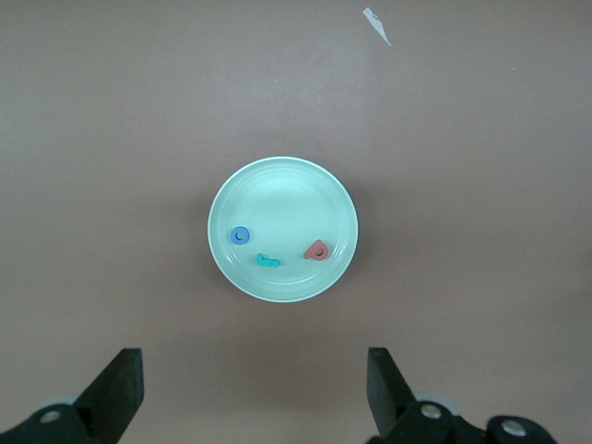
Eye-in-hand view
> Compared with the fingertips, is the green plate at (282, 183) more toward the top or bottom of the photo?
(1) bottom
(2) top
2
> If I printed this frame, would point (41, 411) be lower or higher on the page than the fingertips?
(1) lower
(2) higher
1
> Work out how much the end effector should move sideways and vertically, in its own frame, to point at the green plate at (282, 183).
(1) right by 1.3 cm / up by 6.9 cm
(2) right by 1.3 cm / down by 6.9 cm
1
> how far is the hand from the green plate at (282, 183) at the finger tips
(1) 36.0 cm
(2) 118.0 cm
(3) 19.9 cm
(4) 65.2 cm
1
